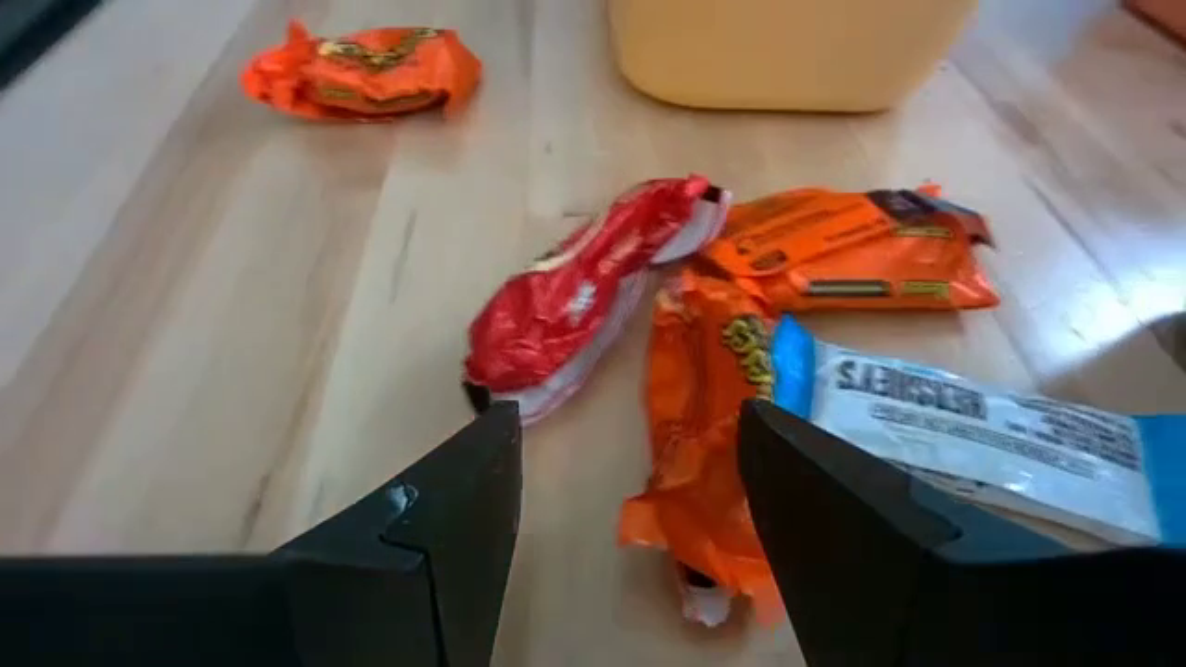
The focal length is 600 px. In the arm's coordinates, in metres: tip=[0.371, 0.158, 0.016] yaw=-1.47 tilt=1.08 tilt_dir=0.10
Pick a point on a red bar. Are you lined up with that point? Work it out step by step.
Red bar: pixel (584, 304)
Spot straight below the gripper: (643, 464)
Gap right in the picture ≈ -0.012 m
Gap up in the picture ≈ 0.037 m
Picture right, in the arm's axes = (cos(yaw), sin(yaw)) = (cos(-1.47), sin(-1.47)) = (0.101, -0.995)
Picture up, in the arm's axes = (-sin(yaw), cos(yaw)) = (0.995, 0.101)
Move = gap right · picture right + gap up · picture up = -0.012 · (0.101, -0.995) + 0.037 · (0.995, 0.101) = (0.036, 0.016) m
New position = tip + move = (0.371, 0.158) + (0.036, 0.016) = (0.407, 0.174) m
Length of the move = √(0.036² + 0.016²) = 0.039 m
Lined up (within 0.02 m)? 0.039 ≥ 0.02, so no
